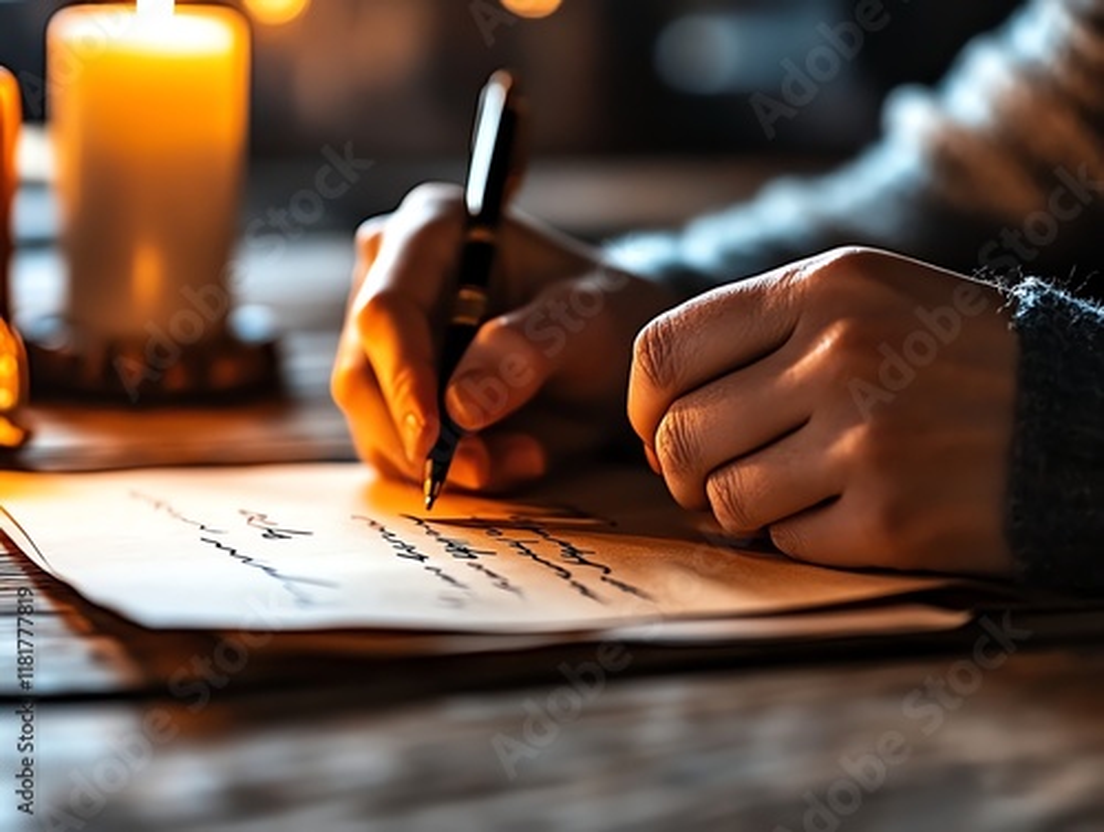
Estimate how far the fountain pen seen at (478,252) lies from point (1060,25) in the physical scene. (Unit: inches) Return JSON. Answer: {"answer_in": 11.5}
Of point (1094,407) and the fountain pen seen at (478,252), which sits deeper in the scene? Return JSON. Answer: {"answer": "fountain pen seen at (478,252)"}
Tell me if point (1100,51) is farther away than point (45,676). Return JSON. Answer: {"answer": true}
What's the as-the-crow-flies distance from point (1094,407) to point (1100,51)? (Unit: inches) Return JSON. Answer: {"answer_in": 12.3}
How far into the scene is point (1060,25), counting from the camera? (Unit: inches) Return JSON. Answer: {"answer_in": 37.6}
